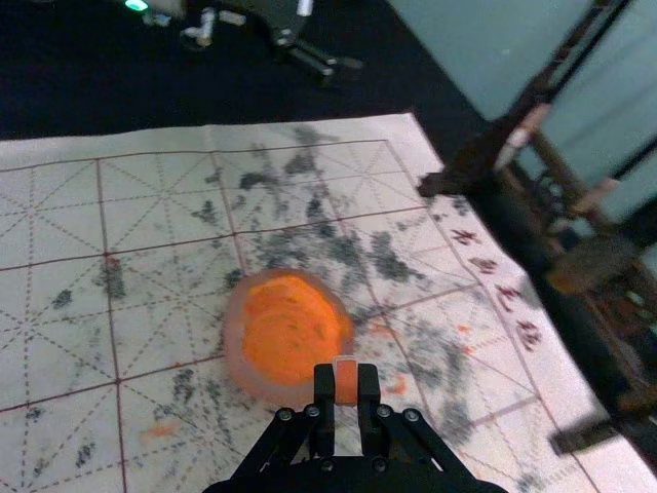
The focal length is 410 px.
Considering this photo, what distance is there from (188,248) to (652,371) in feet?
1.267

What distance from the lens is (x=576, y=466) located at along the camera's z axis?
0.948 ft

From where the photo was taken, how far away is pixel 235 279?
31.8 centimetres

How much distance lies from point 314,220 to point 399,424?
0.257 m

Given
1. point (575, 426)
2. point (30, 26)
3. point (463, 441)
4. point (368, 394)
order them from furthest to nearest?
point (30, 26), point (575, 426), point (463, 441), point (368, 394)

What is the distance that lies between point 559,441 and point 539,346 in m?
0.075

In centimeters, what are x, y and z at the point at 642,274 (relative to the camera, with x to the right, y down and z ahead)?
(21.3, 1.9, 26.9)

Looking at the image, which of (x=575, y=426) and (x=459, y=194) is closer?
(x=575, y=426)

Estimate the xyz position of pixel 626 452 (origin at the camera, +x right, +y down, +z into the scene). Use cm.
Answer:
(22.6, 15.5, 30.2)

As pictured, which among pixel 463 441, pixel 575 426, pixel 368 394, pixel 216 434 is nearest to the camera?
pixel 368 394

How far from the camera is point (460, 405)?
0.970 feet

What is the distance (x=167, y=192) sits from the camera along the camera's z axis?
0.348 metres

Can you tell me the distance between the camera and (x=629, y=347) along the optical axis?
0.288 meters

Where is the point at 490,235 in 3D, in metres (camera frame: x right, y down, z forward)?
(0.165, -0.011, 0.405)

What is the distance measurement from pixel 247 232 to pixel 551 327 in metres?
0.276

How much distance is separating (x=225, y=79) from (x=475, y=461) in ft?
1.440

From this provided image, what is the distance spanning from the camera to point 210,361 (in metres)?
0.279

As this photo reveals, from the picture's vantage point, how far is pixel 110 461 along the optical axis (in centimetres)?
23.2

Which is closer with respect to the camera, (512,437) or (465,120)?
(512,437)

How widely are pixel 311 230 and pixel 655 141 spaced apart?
9.82 inches

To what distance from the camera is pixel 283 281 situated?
30.9cm

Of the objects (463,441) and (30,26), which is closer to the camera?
(463,441)

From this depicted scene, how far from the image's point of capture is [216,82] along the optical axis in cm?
44.7
